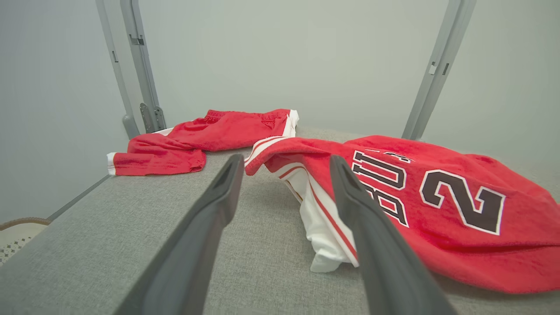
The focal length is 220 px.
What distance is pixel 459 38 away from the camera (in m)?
0.584

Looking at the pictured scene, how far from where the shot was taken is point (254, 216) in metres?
0.251

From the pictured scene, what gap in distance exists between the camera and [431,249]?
188 millimetres

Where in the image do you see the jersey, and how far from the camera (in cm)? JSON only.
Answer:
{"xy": [437, 206], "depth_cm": 22.1}

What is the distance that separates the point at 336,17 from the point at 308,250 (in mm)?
645

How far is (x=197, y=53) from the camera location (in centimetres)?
73.9

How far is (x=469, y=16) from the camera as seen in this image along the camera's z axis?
21.82 inches

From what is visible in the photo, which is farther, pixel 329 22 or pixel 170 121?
pixel 170 121

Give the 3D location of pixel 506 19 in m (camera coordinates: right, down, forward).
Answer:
(0.621, -0.357, 0.536)

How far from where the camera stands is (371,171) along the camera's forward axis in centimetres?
24.5

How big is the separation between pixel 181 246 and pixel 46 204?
77.0cm

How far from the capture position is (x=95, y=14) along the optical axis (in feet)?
1.919

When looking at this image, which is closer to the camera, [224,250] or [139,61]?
[224,250]

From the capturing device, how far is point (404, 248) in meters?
0.063

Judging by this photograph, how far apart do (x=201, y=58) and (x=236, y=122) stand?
497 mm

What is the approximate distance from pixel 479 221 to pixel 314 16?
635 millimetres

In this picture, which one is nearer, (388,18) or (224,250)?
(224,250)

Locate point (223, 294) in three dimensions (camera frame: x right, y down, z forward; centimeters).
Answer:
(-4.9, 12.7, 18.4)
